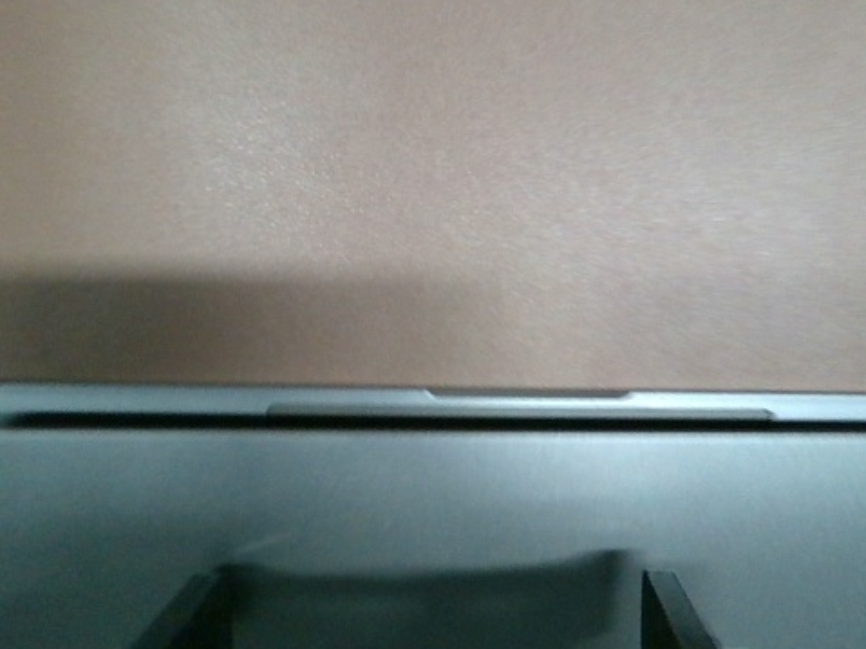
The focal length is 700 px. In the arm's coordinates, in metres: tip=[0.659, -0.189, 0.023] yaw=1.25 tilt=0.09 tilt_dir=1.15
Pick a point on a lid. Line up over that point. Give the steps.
Lid: at (478, 514)
Going straight down, the gripper lands at: (438, 585)
Error right in the image ~ 0.009 m
Error up in the image ~ 0.017 m
Image right, in the arm's axes = (cos(yaw), sin(yaw)) = (cos(1.25), sin(1.25)) = (0.315, 0.949)
Image up, in the arm's axes = (-sin(yaw), cos(yaw)) = (-0.949, 0.315)
Move = error right * image right + error up * image up = 0.009 * (0.315, 0.949) + 0.017 * (-0.949, 0.315) = (-0.013, 0.014) m
Goal = tip + move = (0.659, -0.189) + (-0.013, 0.014) = (0.646, -0.175) m
Length of the move = sqrt((-0.013)**2 + 0.014**2) = 0.019 m
Lined up before moving (within 0.02 m)? 0.019 < 0.02, so yes
